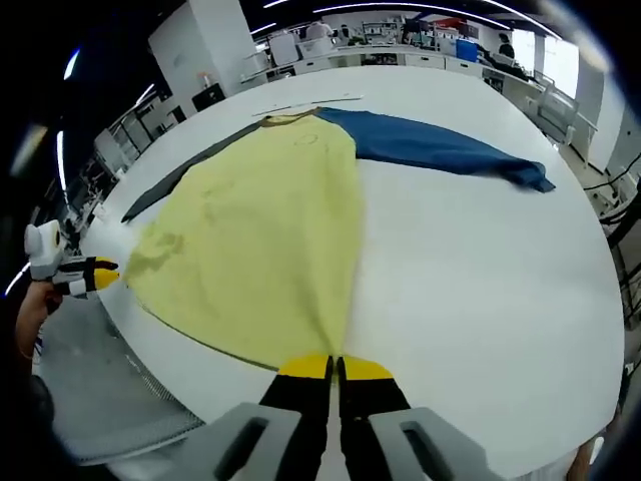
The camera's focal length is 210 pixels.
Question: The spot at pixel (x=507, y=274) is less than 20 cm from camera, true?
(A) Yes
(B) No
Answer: (A) Yes

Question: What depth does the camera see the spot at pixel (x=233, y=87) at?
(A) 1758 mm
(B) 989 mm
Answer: (A) 1758 mm

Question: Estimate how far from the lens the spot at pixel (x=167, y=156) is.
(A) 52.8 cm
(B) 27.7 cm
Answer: (A) 52.8 cm

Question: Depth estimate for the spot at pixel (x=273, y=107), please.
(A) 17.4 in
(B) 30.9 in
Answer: (A) 17.4 in

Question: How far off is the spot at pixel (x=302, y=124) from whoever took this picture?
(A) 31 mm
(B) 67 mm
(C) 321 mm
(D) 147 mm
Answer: (C) 321 mm

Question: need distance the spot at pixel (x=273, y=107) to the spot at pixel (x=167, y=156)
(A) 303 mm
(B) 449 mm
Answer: (B) 449 mm

